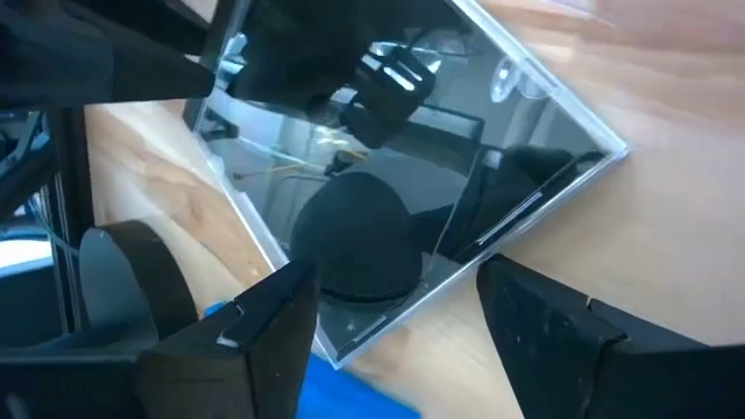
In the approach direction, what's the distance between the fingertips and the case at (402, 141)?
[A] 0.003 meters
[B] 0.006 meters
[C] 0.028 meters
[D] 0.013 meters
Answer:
C
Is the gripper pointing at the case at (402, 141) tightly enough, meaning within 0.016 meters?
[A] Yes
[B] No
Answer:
B
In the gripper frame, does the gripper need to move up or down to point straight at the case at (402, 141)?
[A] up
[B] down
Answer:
A
